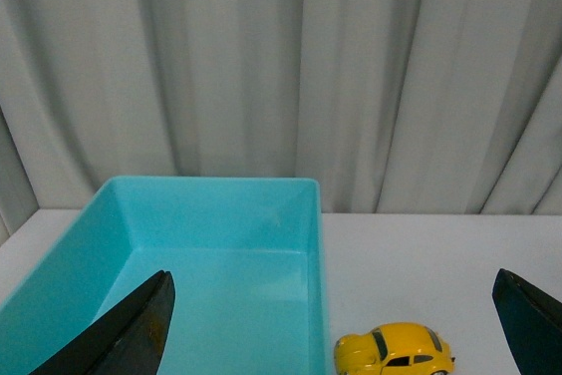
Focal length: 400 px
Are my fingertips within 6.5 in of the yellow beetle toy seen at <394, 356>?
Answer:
Nope
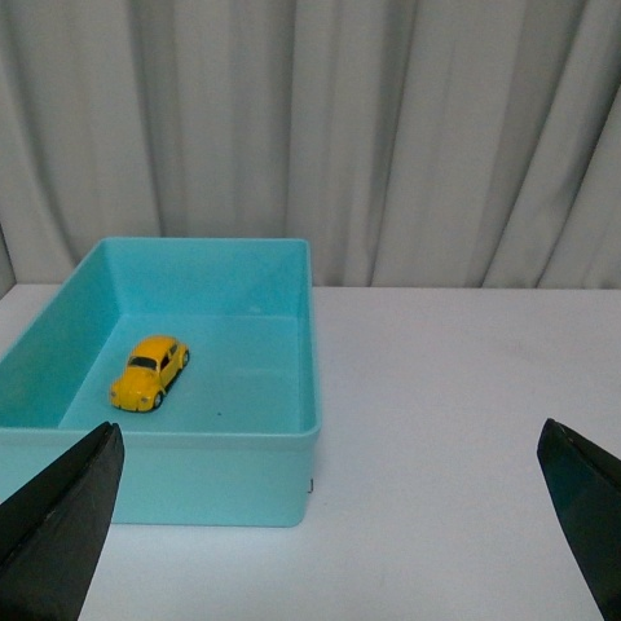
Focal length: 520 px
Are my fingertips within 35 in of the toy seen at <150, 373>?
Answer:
Yep
